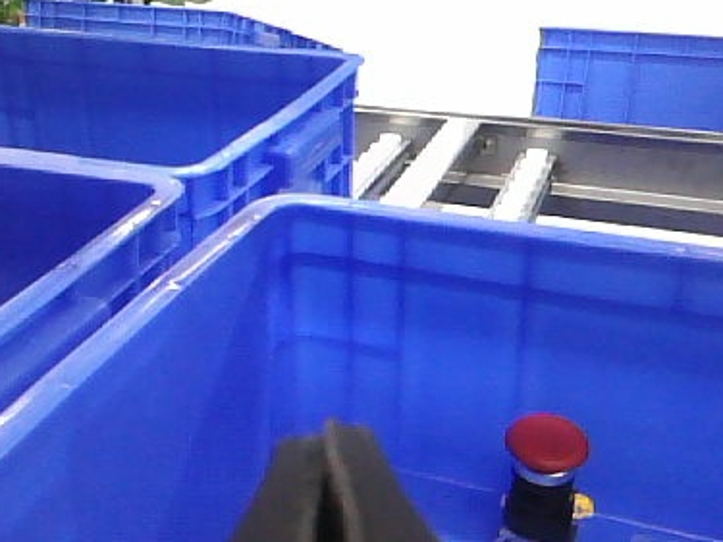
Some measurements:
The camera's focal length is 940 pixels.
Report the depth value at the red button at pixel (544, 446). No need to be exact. About 43 cm.
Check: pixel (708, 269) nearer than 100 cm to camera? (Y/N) Y.
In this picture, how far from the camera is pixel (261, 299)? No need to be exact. About 47 cm.
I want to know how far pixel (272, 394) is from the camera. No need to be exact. About 50 cm.
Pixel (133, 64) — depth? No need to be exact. About 83 cm.
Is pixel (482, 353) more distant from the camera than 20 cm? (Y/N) Y.
